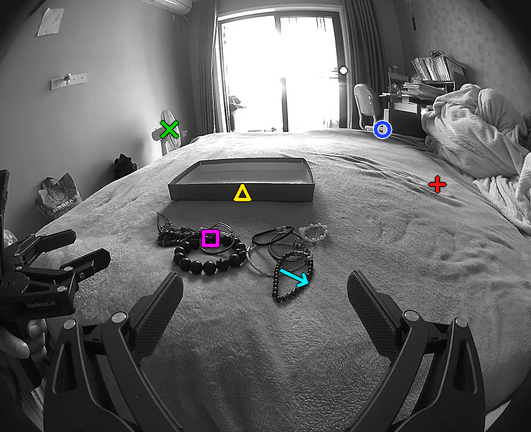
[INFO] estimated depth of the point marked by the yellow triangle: 0.38 m
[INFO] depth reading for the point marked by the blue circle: 1.22 m
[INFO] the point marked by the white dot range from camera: 1.96 m
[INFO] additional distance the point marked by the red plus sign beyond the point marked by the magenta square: 0.19 m
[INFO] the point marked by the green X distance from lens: 1.69 m
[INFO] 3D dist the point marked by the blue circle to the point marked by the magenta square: 1.51 m
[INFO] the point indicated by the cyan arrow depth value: 0.21 m
